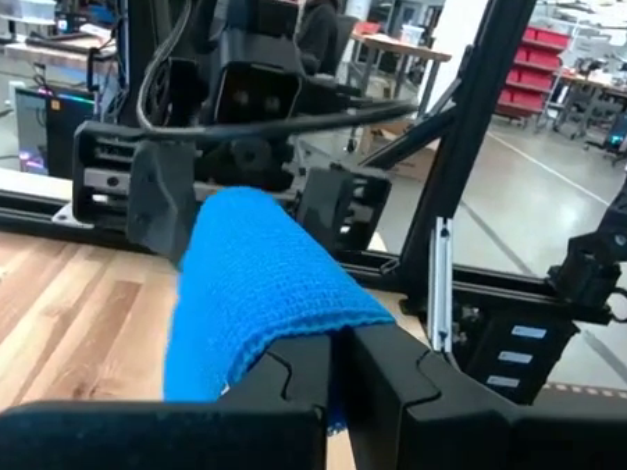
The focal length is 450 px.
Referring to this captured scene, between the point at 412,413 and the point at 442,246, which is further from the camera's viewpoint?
the point at 442,246

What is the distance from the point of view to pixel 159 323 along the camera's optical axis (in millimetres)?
432

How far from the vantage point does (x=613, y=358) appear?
81.60 inches

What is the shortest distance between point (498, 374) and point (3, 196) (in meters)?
0.701

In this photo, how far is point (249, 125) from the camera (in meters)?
0.254

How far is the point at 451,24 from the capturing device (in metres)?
4.484

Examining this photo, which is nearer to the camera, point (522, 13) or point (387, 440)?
point (387, 440)

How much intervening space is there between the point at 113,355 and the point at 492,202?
150.62 inches

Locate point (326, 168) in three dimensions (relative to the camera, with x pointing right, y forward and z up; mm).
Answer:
(7, 265, 39)

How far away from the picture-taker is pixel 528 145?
5.410 metres

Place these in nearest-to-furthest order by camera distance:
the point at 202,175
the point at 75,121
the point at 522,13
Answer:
the point at 202,175, the point at 522,13, the point at 75,121

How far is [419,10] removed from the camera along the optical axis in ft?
14.840

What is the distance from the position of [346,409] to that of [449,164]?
1.519ft

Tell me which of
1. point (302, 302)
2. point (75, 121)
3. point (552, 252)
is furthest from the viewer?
point (552, 252)

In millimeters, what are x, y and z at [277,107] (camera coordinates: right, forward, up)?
(-21, 257, 73)

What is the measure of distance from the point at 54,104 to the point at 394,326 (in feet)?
8.002

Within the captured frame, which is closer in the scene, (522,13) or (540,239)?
(522,13)

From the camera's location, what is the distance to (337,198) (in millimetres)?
257

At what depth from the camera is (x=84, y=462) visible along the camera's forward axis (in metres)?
0.034

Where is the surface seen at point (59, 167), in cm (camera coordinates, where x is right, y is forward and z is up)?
(-128.5, 219.1, 34.1)

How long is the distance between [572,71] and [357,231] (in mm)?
5933

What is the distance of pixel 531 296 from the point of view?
0.616 meters

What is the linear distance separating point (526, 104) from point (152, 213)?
234.97 inches
